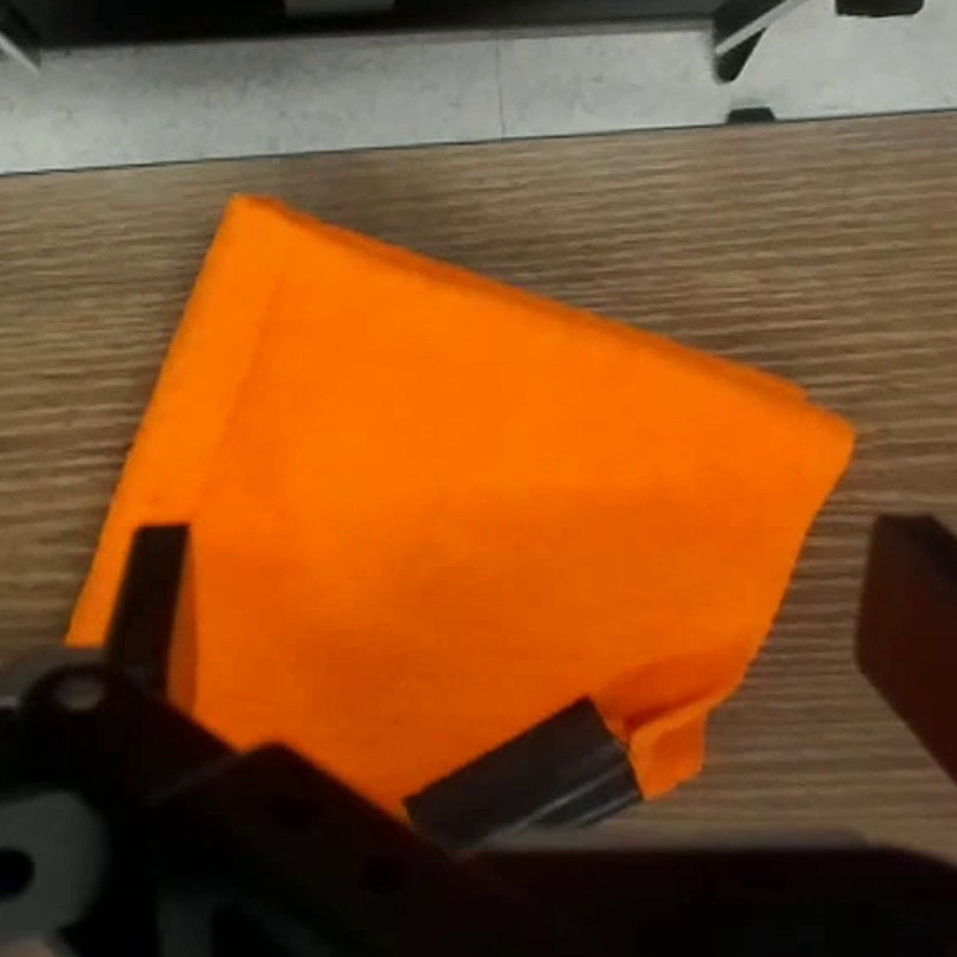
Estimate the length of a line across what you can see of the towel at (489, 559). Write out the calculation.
Physical span ≈ 16.5 cm
Edges: (137, 434), (755, 653)
Apparent span = sqrt((755 - 137)^2 + (653 - 434)^2) = 656 px
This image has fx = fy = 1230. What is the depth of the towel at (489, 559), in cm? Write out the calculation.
Depth = focal length * physical span / apparent span = 1230 * 16.5 / 656 = 30.9 cm
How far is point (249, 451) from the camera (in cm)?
30.2
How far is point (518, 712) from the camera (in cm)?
32.0
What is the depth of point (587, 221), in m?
0.304
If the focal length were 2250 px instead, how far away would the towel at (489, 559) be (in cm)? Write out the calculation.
Depth = focal length * physical span / apparent span = 2250 * 16.5 / 656 = 56.6 cm
